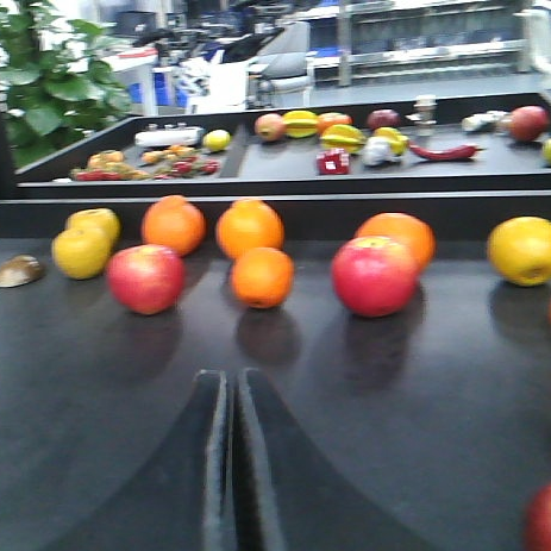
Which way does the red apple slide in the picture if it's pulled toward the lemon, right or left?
right

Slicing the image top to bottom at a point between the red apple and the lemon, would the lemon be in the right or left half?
right

